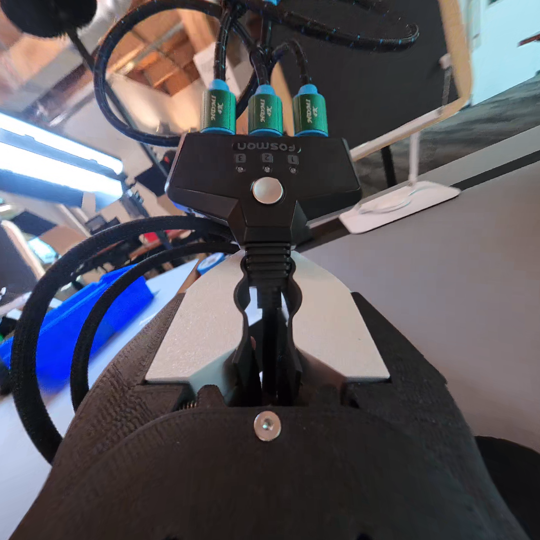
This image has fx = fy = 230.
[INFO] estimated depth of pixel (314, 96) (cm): 12.7
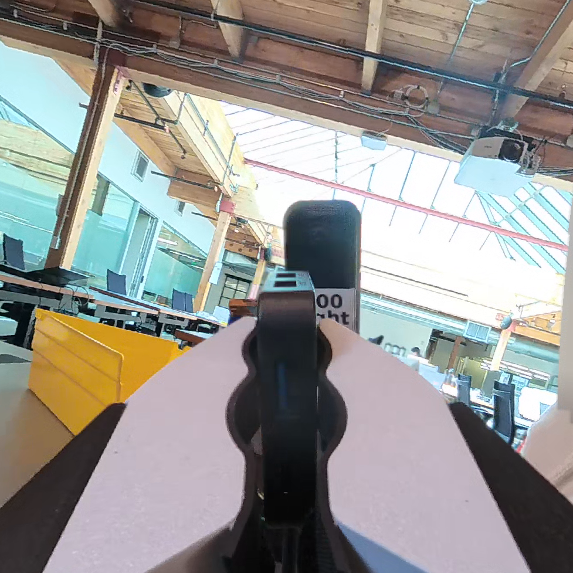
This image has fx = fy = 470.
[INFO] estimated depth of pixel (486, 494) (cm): 7.0
